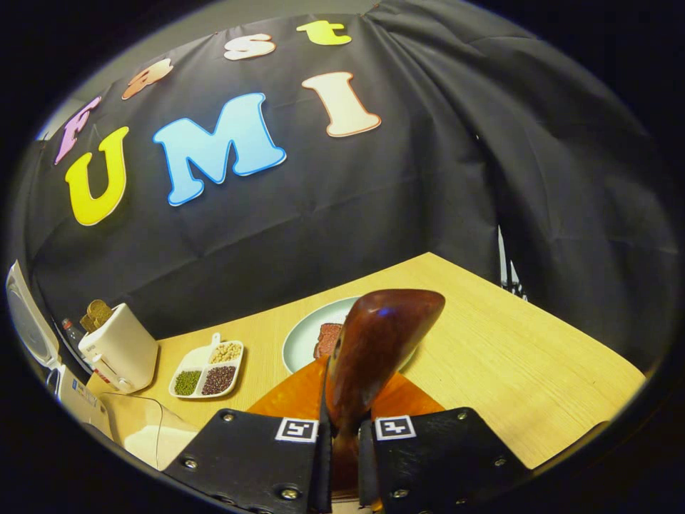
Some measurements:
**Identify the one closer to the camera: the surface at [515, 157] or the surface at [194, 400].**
The surface at [194, 400].

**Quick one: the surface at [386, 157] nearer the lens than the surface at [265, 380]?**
No.

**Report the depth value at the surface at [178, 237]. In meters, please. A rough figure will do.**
0.49 m.

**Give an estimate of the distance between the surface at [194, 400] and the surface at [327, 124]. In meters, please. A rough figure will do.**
0.74 m.

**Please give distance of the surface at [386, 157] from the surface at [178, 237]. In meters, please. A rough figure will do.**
0.60 m.

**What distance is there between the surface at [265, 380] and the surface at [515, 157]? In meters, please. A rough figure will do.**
0.75 m.

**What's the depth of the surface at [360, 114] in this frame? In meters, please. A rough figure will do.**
0.53 m.

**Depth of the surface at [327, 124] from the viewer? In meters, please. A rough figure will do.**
0.53 m.

